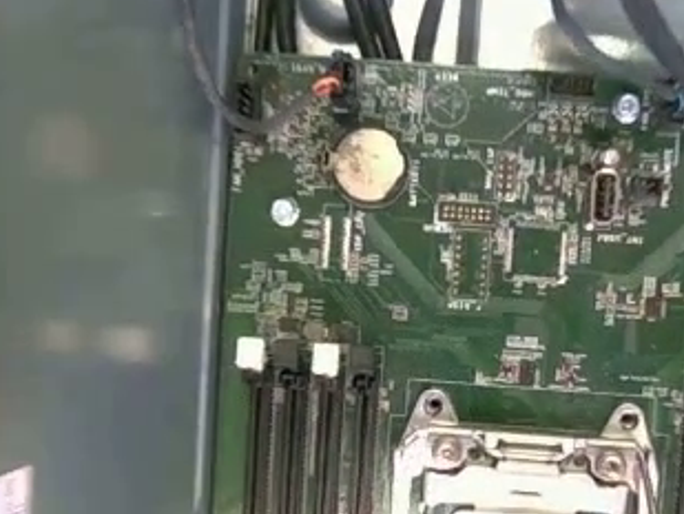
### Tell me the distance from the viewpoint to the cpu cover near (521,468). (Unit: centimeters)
23.8

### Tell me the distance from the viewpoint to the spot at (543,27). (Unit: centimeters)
26.3

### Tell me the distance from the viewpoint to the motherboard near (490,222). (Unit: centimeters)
24.8

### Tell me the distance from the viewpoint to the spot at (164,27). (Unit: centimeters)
21.1

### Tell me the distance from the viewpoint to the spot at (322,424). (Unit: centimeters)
24.9

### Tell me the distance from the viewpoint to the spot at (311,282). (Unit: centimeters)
25.5

